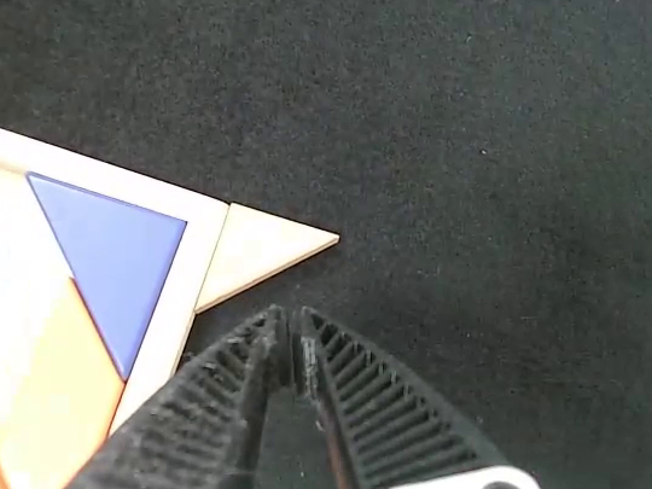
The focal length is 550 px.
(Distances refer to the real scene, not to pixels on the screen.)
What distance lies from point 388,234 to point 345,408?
0.092 metres

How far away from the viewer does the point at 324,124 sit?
19.0 centimetres

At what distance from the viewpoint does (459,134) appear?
0.198 m

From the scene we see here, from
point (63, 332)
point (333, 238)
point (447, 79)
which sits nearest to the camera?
point (63, 332)

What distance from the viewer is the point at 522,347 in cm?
18.1

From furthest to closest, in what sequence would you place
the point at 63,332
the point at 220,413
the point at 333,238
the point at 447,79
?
the point at 447,79 → the point at 333,238 → the point at 63,332 → the point at 220,413

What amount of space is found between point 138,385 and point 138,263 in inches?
1.36

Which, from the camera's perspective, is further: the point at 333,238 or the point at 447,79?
the point at 447,79

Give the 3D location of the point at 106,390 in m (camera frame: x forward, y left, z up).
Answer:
(0.151, 0.060, -0.040)

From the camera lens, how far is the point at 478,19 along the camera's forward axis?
0.700 ft

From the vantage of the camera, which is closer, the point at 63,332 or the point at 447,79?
the point at 63,332

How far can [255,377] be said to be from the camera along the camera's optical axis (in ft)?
0.360

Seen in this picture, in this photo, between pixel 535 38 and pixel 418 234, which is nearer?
pixel 418 234

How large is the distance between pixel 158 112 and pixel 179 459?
0.411 feet

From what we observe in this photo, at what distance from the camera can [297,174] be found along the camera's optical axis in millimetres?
183

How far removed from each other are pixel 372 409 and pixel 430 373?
80mm

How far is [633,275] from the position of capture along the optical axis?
0.195 m

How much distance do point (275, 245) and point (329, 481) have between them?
0.071 m

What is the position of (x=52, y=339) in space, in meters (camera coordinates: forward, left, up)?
(0.153, 0.075, -0.026)

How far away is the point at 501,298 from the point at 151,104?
5.23 inches

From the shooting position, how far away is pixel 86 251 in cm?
16.0

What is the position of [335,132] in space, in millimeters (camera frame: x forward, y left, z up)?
(190, -3, 39)

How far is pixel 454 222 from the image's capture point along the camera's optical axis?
18.8 centimetres
